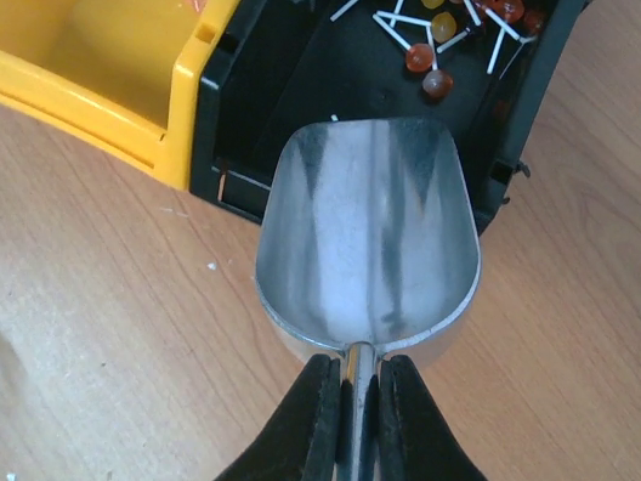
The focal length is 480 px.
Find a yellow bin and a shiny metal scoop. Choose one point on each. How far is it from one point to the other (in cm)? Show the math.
Yellow bin: at (85, 44), depth ≈ 25.2 cm
Shiny metal scoop: at (369, 255), depth ≈ 11.7 cm
Gap across the image ≈ 17.9 cm
Depth gap = 25.2 - 11.7 = 13.5 cm
Straight-line distance = √(gap across the image² + depth gap²) = √(17.9² + 13.5²) = 22.4 cm
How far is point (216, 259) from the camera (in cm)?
24.5
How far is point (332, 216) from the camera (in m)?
0.124
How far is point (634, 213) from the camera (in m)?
0.253
